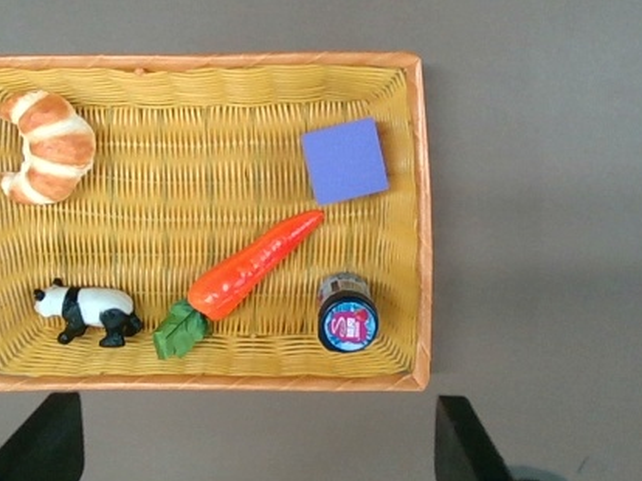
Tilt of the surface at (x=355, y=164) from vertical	88°
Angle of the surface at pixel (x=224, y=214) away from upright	89°
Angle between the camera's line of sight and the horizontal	80°
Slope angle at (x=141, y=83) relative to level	62°
